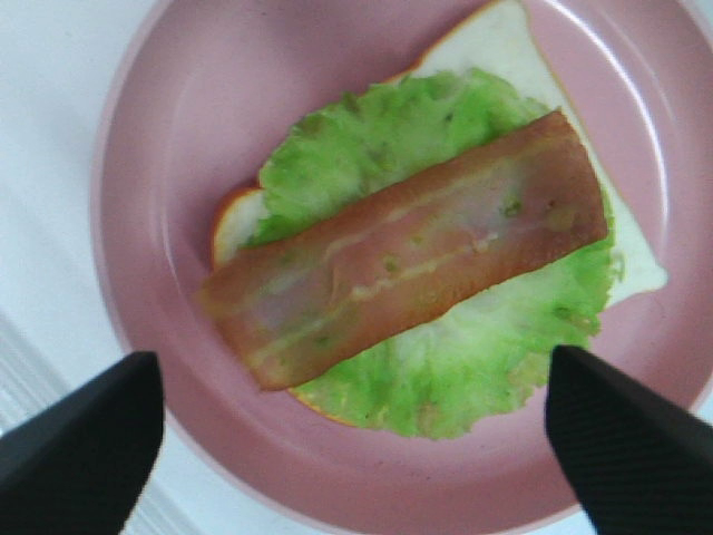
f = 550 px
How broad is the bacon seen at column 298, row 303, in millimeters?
42 mm wide.
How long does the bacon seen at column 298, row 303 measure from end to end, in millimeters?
121 mm.
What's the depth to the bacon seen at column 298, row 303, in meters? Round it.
0.16 m.
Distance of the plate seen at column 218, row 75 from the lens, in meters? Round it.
0.18 m from the camera.
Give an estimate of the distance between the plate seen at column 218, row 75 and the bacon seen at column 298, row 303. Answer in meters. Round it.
Somewhere around 0.08 m.
